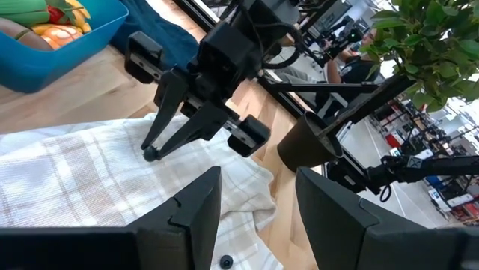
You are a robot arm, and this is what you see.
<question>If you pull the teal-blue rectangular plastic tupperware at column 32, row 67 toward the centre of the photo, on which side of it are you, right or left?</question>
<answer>right</answer>
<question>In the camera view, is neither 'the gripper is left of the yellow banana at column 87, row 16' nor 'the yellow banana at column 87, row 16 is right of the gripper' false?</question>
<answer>no</answer>
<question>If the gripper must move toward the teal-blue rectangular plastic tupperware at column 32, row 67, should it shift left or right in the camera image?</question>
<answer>left</answer>
